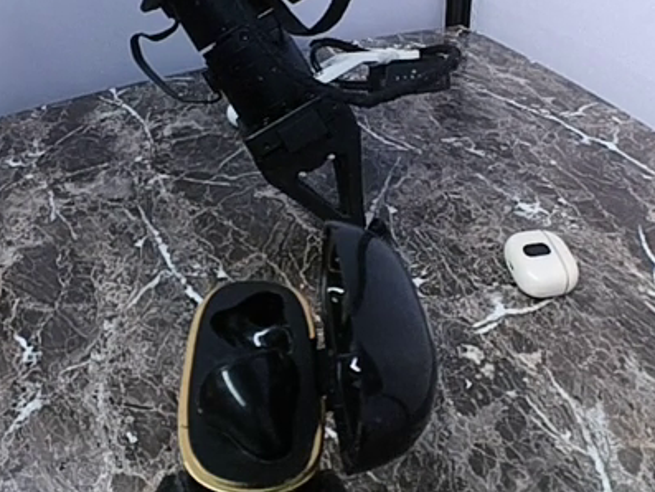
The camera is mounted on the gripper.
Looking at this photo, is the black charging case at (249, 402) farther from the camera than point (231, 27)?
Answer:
no
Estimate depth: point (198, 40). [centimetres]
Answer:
Close to 31.5 cm.
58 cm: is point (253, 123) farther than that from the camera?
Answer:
no
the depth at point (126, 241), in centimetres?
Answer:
That's 39.2 cm.
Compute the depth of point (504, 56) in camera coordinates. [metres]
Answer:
It's roughly 0.686 m from the lens.
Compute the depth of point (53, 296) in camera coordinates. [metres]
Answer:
Roughly 0.346 m.
